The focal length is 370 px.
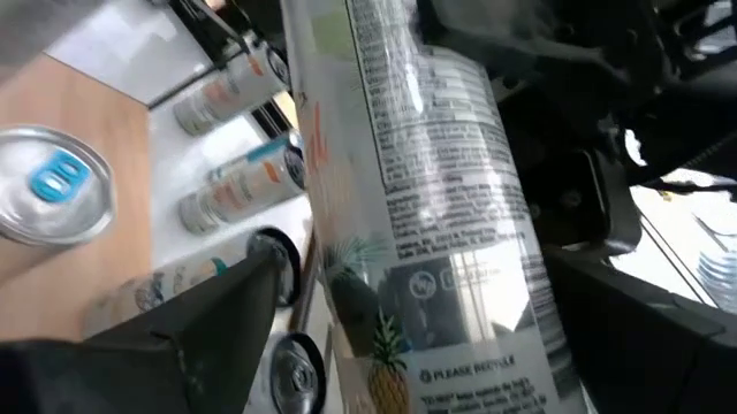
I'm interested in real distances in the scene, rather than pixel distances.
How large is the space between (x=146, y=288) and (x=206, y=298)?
0.20 metres

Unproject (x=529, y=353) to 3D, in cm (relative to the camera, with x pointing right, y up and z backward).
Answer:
(3.3, -3.0, -7.6)

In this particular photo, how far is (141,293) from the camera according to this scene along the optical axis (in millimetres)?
239

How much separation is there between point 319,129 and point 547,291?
0.07m

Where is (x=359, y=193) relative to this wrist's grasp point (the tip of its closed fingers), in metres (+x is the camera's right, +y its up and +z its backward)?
(-0.012, 0.021, 0.022)

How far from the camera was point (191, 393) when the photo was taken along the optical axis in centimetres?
6.2

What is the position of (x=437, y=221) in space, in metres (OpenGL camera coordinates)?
(0.015, -0.004, -0.082)

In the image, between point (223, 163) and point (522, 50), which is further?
point (223, 163)

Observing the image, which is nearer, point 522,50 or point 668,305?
point 668,305

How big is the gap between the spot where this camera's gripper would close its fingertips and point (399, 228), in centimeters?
3.0

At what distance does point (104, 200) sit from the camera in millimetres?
168

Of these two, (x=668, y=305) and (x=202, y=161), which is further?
(x=202, y=161)

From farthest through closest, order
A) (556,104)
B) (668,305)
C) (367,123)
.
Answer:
(556,104)
(367,123)
(668,305)

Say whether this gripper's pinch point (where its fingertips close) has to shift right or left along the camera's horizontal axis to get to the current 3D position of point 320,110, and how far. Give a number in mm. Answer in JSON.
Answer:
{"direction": "left", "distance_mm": 23}

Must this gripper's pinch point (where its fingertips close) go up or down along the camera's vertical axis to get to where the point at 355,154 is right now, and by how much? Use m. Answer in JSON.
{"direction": "up", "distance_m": 0.030}

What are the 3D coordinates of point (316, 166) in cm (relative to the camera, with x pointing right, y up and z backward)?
(-1.3, 1.0, -9.6)

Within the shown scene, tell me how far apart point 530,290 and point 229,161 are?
0.50 meters

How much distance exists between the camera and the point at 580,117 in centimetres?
12.6

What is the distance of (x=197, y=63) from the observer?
1.861 ft

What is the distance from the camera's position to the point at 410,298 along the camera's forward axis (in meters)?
0.08

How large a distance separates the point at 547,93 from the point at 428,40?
50 mm

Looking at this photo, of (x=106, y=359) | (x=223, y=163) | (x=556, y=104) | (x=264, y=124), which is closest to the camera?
(x=106, y=359)

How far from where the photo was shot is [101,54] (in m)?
0.41

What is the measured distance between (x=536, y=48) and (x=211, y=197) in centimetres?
37.9

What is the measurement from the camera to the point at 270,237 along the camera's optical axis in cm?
23.5

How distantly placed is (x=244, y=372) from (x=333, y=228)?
38 mm

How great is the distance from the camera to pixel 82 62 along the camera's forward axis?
388mm
